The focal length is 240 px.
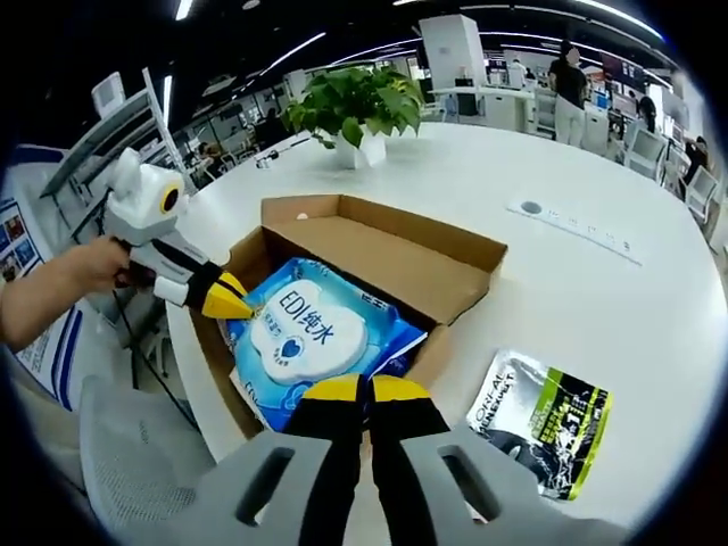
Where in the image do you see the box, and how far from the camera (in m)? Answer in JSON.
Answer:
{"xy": [375, 246], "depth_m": 0.295}

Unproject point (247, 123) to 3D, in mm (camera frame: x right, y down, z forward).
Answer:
(-3113, -3843, 4923)

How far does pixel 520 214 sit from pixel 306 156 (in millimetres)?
860

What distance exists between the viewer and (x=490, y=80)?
3357 mm

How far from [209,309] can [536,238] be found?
0.43m

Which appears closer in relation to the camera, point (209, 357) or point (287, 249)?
point (209, 357)

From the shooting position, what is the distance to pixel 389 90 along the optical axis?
0.43 metres

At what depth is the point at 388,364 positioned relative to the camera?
0.409ft

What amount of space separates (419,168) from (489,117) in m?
2.69

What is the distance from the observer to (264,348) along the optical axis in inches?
6.38

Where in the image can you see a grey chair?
[147, 455]

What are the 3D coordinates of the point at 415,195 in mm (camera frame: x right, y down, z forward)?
(101, -148, 458)

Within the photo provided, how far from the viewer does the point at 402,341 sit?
12.9 cm

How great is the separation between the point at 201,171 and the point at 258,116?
223.6 centimetres

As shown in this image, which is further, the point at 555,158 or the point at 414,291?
the point at 555,158

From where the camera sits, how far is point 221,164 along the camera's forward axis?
430.2cm

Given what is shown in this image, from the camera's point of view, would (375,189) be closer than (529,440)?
No

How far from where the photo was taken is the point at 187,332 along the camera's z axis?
13.21 inches

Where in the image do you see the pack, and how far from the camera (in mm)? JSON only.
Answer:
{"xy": [313, 340], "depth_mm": 153}

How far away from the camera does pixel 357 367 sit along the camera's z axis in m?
0.13

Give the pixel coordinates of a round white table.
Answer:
(592,283)

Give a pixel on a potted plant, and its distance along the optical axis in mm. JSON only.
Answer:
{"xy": [353, 108], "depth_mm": 475}
